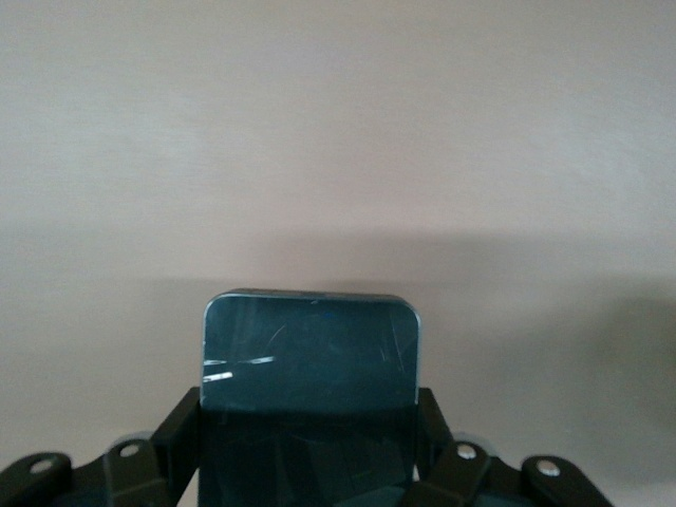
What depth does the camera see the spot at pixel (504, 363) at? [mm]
~240 mm
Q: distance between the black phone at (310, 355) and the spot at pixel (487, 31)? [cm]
~19 cm
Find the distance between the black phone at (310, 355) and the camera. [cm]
~14 cm
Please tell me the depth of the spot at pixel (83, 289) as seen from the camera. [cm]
~22 cm
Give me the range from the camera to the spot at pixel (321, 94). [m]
~0.21 m
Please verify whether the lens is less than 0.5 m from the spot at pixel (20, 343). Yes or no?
yes
